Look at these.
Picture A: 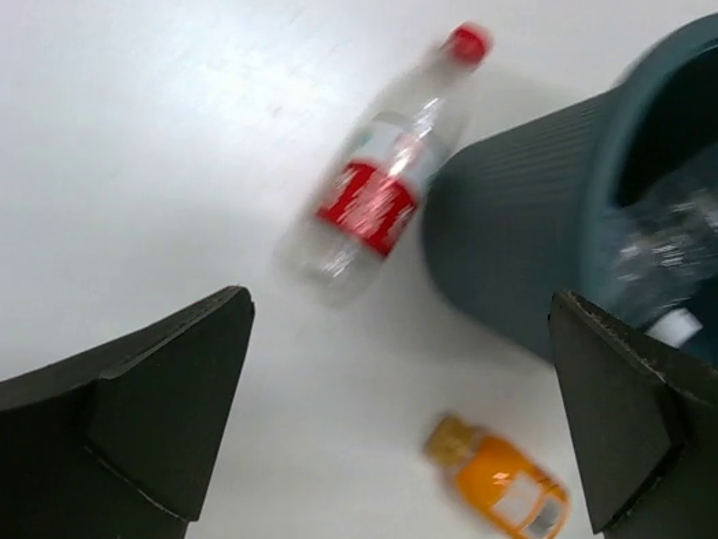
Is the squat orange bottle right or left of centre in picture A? right
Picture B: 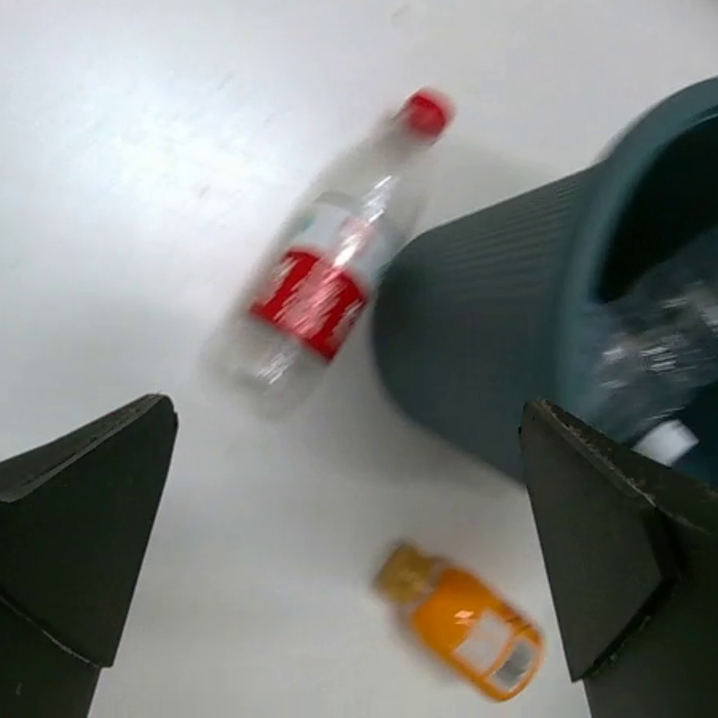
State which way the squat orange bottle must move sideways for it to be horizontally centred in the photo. left
